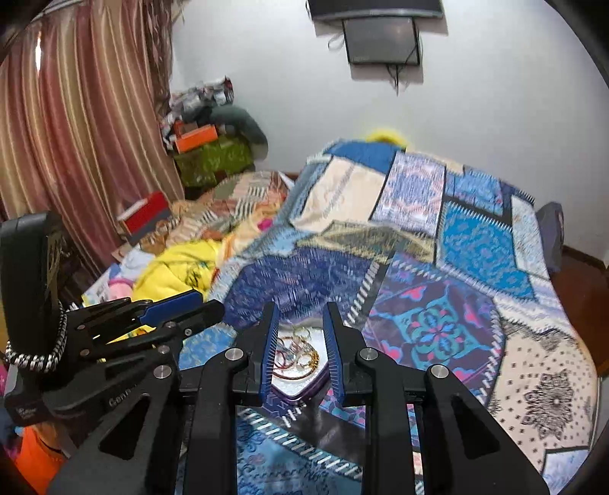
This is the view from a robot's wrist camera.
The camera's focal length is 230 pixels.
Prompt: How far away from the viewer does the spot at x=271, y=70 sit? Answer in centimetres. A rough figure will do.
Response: 123 cm.

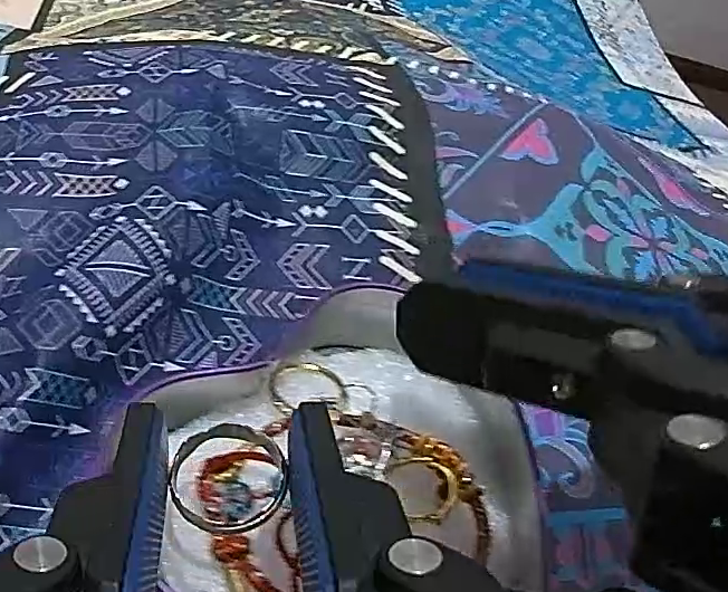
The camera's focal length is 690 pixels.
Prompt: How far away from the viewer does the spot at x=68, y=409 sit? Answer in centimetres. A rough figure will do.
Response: 15 cm.

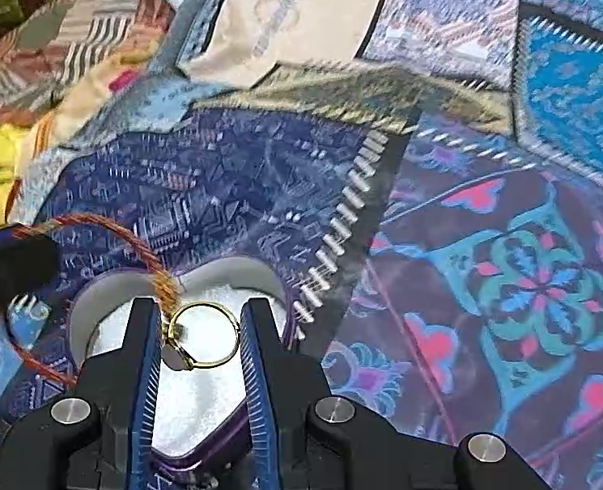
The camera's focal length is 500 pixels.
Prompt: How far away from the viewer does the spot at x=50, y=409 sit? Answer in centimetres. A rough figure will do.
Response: 7 cm.

